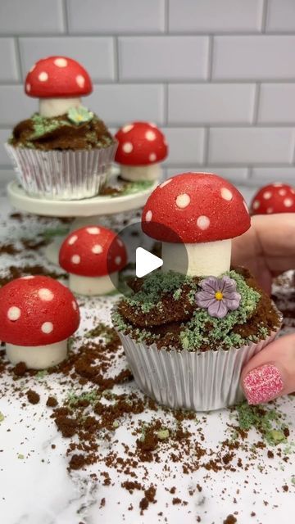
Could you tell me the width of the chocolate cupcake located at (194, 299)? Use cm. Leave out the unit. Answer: 6
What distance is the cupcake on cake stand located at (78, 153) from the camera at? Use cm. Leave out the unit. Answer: 48
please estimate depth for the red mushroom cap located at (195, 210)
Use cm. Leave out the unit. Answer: 34
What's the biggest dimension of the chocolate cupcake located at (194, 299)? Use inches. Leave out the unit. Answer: 4
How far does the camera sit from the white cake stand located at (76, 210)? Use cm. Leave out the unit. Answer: 49
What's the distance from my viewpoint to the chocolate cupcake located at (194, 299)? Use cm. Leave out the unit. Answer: 34
